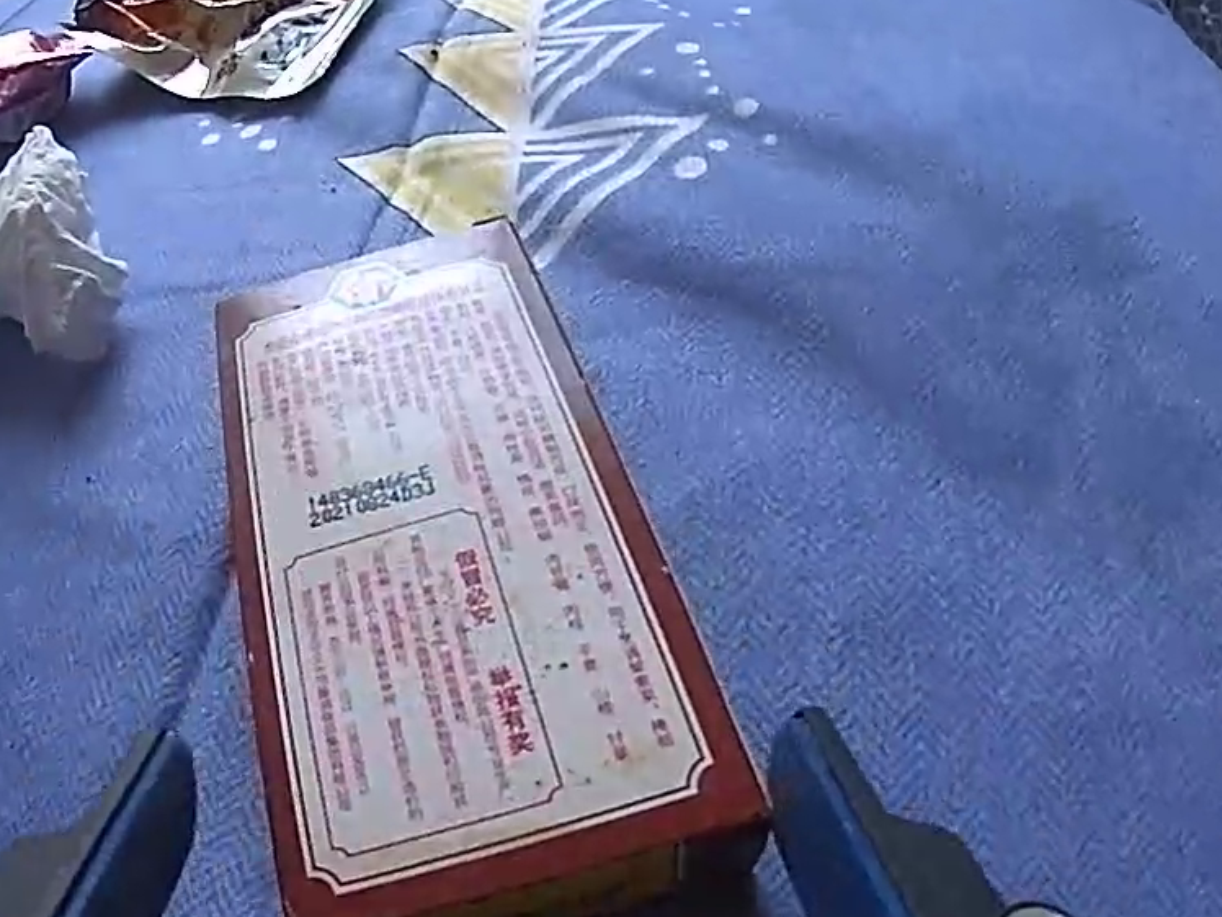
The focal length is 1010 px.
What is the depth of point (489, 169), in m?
0.231
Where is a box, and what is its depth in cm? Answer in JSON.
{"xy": [453, 550], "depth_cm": 13.5}
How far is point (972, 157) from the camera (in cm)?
19.6
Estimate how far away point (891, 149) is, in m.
0.202
